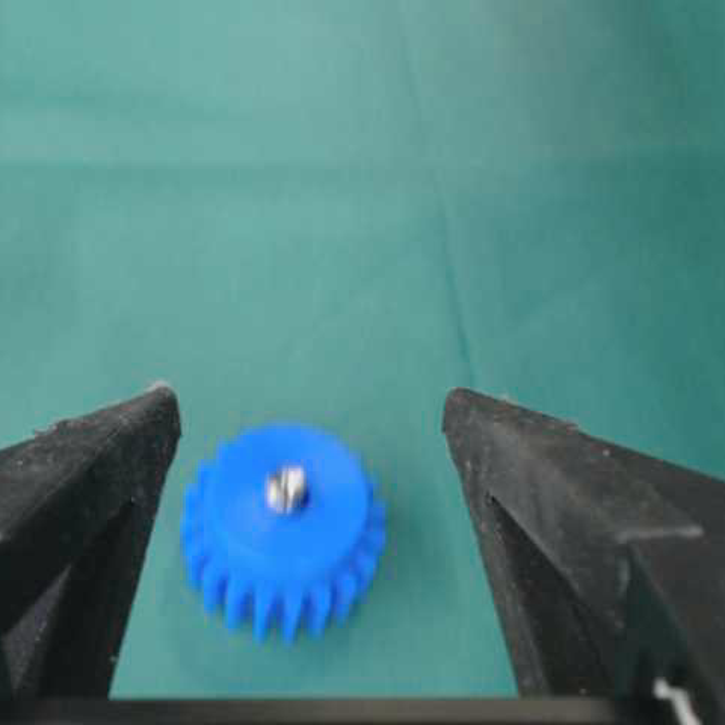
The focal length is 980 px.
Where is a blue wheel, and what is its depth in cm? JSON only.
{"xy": [283, 527], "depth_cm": 28.8}
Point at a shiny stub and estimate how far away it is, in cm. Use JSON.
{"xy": [286, 488], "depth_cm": 28.9}
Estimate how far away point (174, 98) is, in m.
0.433
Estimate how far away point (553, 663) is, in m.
0.122
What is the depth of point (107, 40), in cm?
44.9
